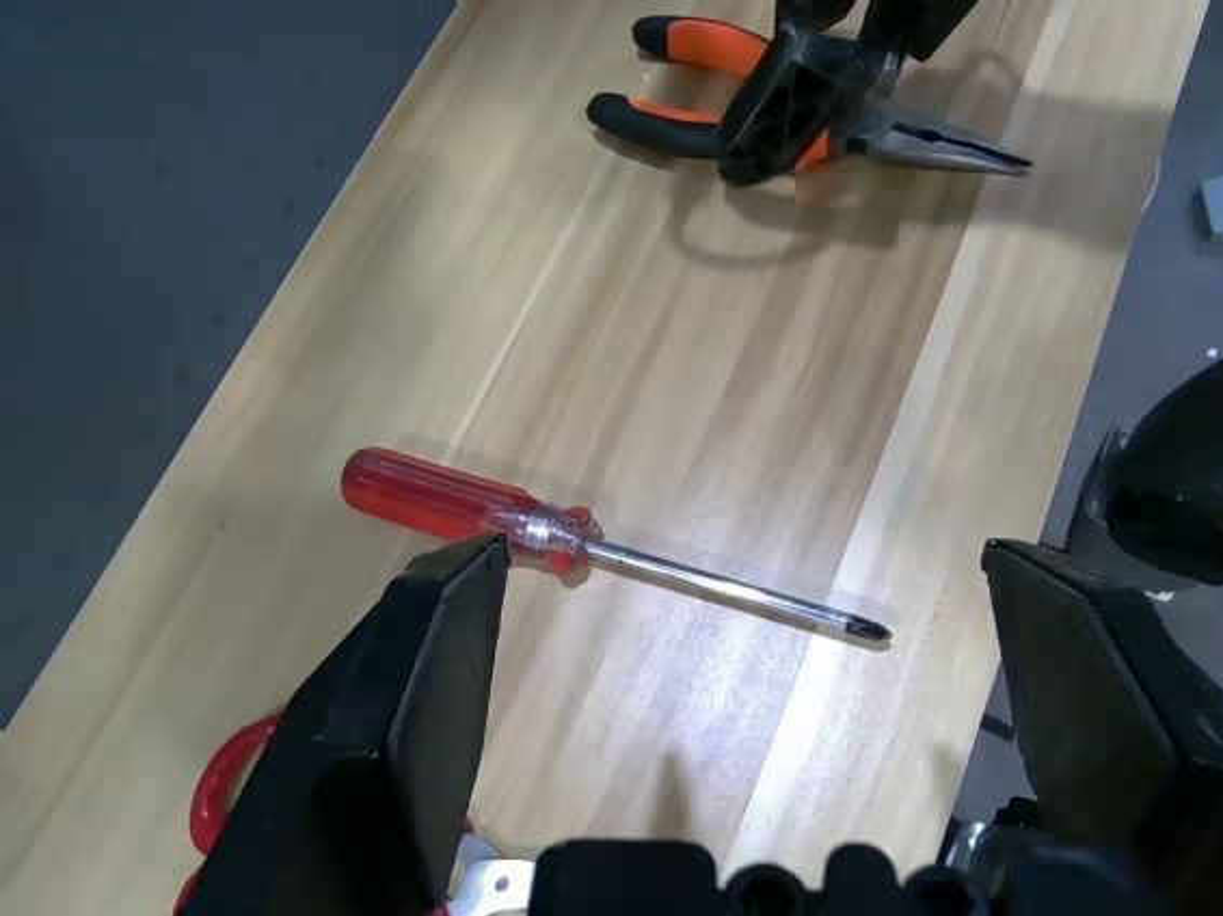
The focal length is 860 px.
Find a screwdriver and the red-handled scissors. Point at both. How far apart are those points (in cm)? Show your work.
Screwdriver: at (444, 502), depth ≈ 27.4 cm
Red-handled scissors: at (498, 884), depth ≈ 24.6 cm
Difference in the image plane ≈ 11.4 cm
Depth difference = 27.4 − 24.6 = 2.8 cm
Straight-line distance = √(difference in the image plane² + depth difference²) = √(11.4² + 2.8²) = 11.7 cm
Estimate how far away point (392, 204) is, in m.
0.33
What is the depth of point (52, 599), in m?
0.28
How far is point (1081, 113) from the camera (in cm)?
30.2
